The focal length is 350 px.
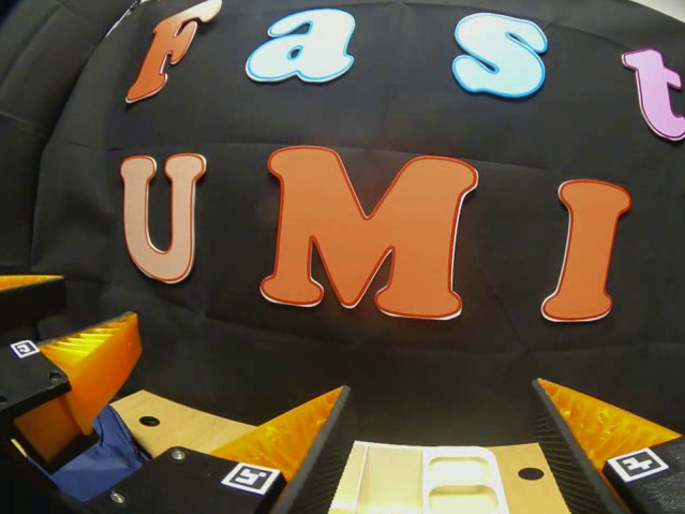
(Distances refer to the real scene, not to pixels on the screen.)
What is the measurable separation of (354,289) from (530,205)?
35.4cm

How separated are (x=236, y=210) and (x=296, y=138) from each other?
190 millimetres

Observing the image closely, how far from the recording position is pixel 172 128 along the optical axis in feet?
2.160

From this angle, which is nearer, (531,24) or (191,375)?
(531,24)

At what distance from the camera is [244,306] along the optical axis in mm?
674

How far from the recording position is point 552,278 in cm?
53.6

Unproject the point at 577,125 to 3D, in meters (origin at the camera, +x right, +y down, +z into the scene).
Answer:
(0.424, -0.283, 0.488)

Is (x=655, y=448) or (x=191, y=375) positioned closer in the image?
(x=655, y=448)

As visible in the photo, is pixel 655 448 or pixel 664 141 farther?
pixel 664 141

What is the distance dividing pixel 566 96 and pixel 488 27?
8.99 inches

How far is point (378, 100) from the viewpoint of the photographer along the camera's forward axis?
557 millimetres

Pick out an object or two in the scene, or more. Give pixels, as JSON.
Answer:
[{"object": "white slotted plastic bookshelf", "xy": [432, 513]}]

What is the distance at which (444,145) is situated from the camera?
0.544 meters

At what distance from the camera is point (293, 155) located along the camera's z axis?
59.6cm

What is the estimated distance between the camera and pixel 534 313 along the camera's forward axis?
0.553 metres

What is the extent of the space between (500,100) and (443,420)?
73.3 centimetres

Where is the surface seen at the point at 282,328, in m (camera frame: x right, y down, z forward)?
(-0.123, 0.159, 0.665)

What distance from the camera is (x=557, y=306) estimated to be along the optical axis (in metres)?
0.537
